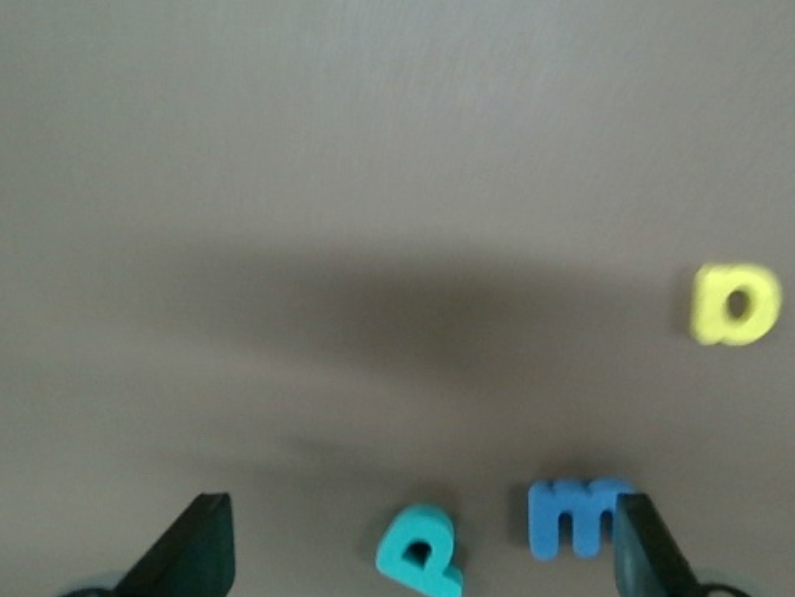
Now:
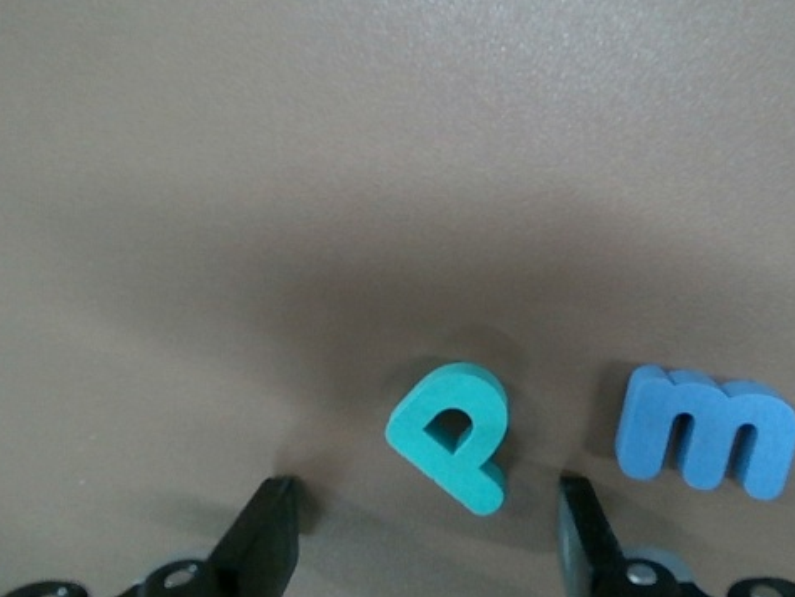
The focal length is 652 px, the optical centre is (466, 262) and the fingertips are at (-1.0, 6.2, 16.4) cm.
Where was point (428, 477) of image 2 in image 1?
[410, 587]
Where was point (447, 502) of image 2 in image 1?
out of view
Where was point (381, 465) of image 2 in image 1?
[375, 587]
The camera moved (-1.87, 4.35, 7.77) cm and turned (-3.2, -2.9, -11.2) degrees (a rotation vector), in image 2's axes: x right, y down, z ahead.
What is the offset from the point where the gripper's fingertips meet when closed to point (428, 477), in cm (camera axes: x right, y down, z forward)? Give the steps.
Same point in image 1: (410, 587)
Lens distortion: small
With the camera's turn undone = (410, 587) rotated by (3.2, 2.9, 11.2) degrees = (387, 528)
Shift in y = 528 - 477 = 51 px
Pixels from centre = 528 - 262 = 266 px
Depth = (focal length * move down - pixels from centre * move ahead) / shift = (652 * 4.35 - 266 * 7.77) / 51 = (2836.2 - 2066.82) / 51 = 769.38 / 51 = 15.1 cm
Right of the camera = (x - centre x) * depth / focal length = (428 - 466) * 15.1 / 652 = -0.9 cm
Down from the camera = (y - centre y) * depth / focal length = (477 - 262) * 15.1 / 652 = 5.0 cm
From the fingertips = (right, down, depth) - fingertips = (-0.9, 5.0, 15.1) - (-1.0, 6.2, 16.4) = (0.1, -1.2, -1.3) cm
If I closed now, would that point be between the fingertips? maybe
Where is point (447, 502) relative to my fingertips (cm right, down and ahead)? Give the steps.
Same point in image 1: out of view, so can't triangulate
Depth ~ 15.1 cm
Right of the camera = (x - centre x) * depth / focal length = (447 - 466) * 15.1 / 652 = -0.4 cm
Down from the camera = (y - centre y) * depth / focal length = (502 - 262) * 15.1 / 652 = 5.6 cm
From the fingertips = (right, down, depth) - fingertips = (-0.4, 5.6, 15.1) - (-1.0, 6.2, 16.4) = (0.6, -0.6, -1.3) cm
If I closed now, would that point be between the fingertips? yes
